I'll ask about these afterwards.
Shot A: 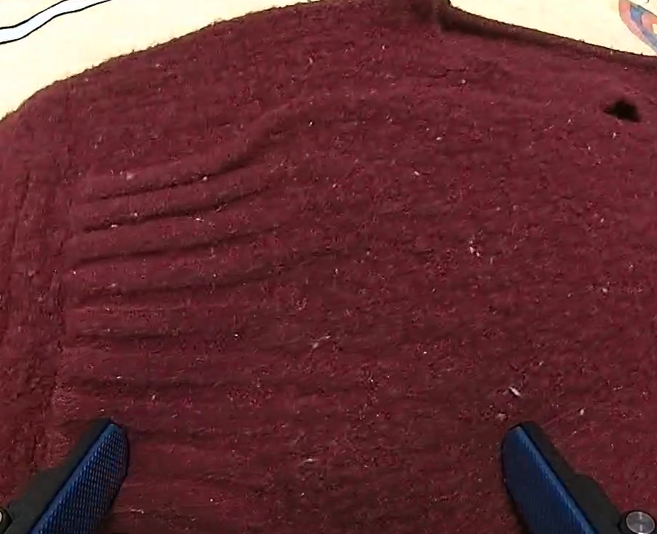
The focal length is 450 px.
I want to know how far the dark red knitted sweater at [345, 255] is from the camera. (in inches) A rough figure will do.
5 inches
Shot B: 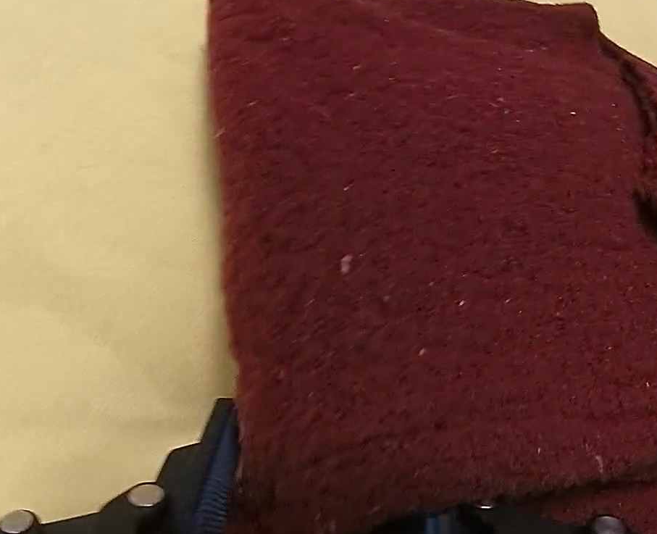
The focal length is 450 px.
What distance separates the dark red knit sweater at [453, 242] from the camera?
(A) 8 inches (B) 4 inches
(B)
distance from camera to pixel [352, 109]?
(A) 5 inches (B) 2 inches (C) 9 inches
(A)
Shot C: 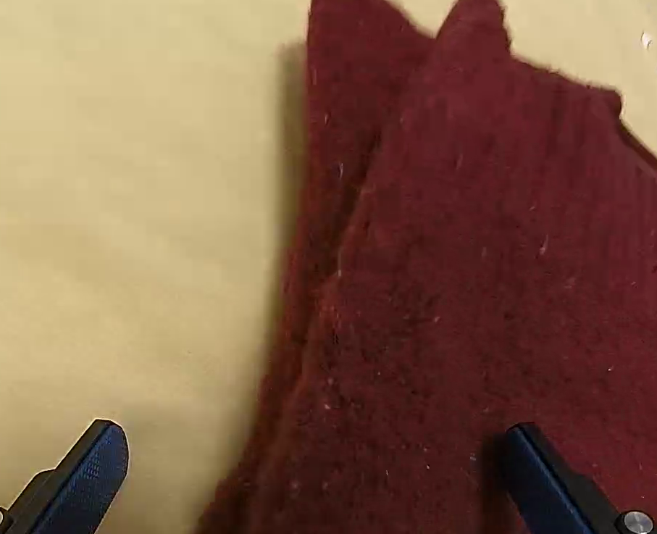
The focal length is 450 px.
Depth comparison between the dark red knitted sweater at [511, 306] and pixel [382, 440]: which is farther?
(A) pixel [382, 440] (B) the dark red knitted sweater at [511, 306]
(B)
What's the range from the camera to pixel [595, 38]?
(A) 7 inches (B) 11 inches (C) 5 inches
(B)
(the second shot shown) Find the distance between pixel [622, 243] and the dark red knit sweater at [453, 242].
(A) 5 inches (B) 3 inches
(B)
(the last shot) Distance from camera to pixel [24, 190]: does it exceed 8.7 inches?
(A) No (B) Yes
(A)
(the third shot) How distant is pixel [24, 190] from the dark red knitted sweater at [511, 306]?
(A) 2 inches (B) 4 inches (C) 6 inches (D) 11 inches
(C)
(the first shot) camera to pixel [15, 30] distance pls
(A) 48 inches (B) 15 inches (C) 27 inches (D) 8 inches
(D)
